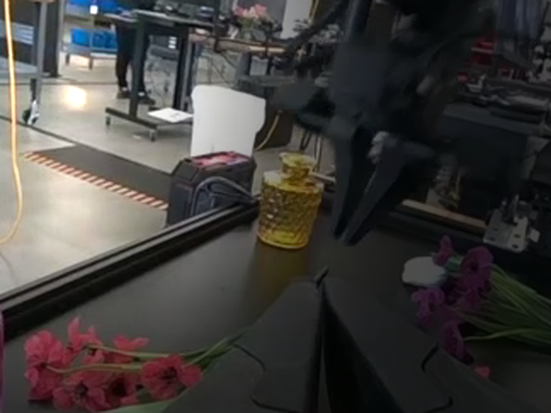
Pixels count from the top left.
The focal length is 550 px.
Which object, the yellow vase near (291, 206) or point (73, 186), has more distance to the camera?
point (73, 186)
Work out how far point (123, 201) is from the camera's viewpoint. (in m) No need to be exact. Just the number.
3.0
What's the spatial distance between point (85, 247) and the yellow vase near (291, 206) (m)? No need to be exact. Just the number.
2.0
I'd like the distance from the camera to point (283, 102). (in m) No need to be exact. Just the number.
0.4
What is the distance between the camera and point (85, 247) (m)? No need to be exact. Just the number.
2.4
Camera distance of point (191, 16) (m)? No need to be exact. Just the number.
4.1
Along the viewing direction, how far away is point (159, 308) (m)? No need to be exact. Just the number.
0.5
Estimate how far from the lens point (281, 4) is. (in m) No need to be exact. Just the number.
5.2
